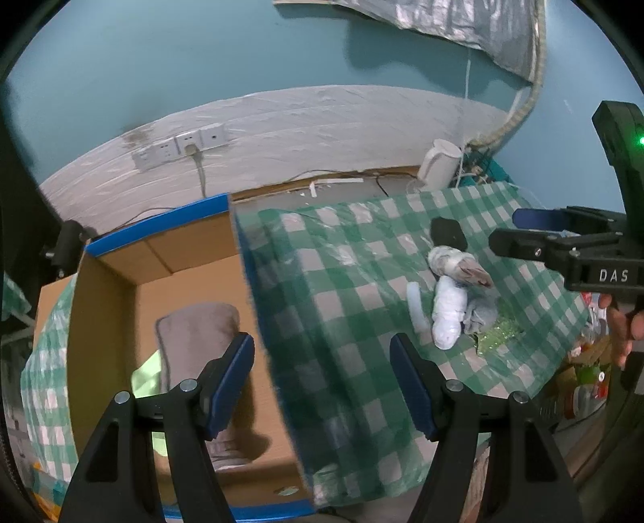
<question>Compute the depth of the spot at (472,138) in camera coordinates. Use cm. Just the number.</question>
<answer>92</answer>
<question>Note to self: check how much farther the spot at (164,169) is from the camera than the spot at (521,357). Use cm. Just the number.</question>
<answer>42</answer>
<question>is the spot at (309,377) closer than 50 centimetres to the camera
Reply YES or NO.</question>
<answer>YES</answer>
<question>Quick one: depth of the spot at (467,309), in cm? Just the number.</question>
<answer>27</answer>
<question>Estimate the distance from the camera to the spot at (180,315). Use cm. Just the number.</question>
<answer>27</answer>
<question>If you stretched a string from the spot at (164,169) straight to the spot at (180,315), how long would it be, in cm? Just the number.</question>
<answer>70</answer>
